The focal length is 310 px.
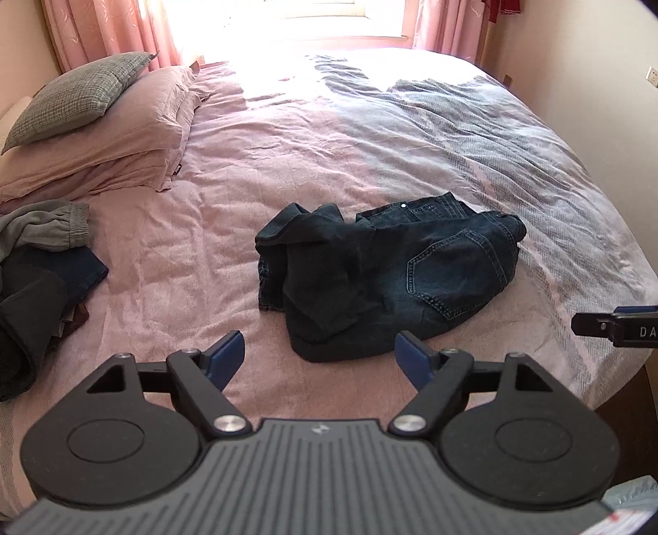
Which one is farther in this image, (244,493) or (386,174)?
(386,174)

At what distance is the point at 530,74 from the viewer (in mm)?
1386

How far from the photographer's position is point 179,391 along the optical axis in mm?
76

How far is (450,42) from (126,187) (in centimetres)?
197.2

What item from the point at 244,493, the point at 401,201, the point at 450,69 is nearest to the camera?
the point at 244,493

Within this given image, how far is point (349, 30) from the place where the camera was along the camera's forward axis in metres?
1.60

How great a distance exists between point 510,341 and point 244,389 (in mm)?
429

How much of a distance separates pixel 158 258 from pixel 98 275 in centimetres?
15.0

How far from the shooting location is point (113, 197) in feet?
2.06

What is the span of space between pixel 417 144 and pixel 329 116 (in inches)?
10.18

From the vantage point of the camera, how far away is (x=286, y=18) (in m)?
1.82

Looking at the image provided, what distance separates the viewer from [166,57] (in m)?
1.24

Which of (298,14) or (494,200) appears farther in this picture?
(298,14)

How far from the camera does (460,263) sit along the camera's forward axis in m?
0.48

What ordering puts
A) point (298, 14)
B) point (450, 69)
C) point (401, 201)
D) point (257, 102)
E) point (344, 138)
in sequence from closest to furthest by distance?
point (401, 201) < point (344, 138) < point (257, 102) < point (450, 69) < point (298, 14)

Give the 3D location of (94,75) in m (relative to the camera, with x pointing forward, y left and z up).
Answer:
(0.524, 0.590, 0.487)

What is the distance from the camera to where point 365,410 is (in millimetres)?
387

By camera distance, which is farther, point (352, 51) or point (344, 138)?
point (352, 51)

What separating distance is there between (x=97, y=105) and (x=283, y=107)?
530 mm

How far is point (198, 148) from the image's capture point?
733 mm

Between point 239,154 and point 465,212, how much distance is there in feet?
1.76

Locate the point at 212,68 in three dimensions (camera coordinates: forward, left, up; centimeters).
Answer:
(100.8, 43.7, 78.0)

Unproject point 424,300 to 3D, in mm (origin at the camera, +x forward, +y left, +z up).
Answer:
(445, -156, -57)
